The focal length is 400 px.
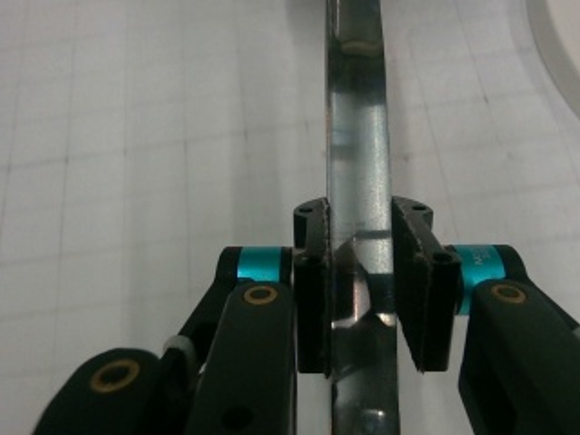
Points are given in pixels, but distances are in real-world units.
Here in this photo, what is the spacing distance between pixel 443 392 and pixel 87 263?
0.130 meters

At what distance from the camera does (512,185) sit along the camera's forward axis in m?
0.137

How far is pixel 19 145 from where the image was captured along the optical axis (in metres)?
0.168

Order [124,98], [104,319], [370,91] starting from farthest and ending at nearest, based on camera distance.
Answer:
1. [124,98]
2. [104,319]
3. [370,91]

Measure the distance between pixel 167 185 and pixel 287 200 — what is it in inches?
1.84

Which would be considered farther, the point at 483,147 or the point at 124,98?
the point at 124,98

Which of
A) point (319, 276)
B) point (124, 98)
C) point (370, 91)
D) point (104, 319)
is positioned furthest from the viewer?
point (124, 98)

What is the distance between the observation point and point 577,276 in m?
0.125

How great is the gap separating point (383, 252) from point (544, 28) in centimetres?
13.2

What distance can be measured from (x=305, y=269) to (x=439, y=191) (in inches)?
3.45

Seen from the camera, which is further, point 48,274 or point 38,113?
point 38,113

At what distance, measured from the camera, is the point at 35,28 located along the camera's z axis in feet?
0.612

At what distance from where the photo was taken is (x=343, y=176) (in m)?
0.087

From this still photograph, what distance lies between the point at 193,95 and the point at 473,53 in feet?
0.382

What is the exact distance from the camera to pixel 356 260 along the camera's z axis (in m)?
0.082

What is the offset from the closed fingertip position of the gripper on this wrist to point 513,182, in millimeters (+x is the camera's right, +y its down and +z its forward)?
(64, -19, 26)

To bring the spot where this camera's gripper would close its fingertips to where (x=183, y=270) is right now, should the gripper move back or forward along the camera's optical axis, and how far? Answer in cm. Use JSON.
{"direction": "forward", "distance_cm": 3.2}

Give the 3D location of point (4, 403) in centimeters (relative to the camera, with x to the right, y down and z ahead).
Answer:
(-9.5, 6.2, 13.8)

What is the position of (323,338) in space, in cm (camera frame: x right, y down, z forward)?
(0.7, 2.3, 7.5)

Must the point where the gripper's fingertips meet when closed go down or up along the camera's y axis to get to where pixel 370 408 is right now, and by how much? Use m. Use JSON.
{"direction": "down", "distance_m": 0.030}

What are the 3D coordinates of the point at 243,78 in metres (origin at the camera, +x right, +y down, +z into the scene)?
(-0.019, -0.057, 0.164)

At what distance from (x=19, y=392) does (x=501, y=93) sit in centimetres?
20.4

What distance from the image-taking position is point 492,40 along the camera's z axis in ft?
0.510

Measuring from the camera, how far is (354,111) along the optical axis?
0.091 metres

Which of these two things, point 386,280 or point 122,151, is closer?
point 386,280

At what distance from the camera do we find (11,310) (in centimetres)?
14.7

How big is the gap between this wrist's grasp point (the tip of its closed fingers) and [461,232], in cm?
4.9
